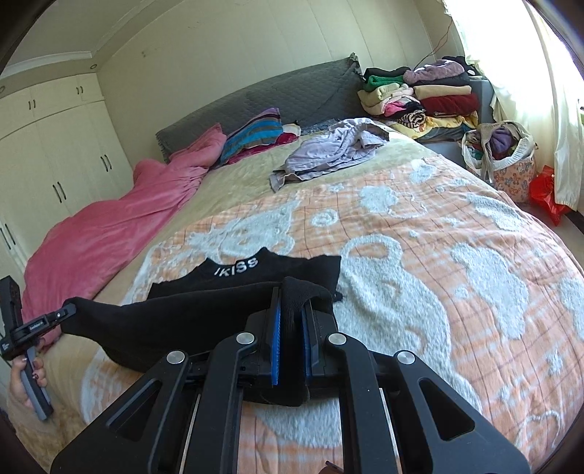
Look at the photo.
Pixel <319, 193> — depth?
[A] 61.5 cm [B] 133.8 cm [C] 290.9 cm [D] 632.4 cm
A
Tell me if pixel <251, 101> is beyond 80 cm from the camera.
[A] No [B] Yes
B
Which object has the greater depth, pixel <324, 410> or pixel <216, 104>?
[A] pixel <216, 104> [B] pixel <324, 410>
A
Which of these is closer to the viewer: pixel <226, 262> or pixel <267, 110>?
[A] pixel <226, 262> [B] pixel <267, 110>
A
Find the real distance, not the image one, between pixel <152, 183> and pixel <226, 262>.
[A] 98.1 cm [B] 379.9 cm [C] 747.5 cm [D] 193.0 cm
A
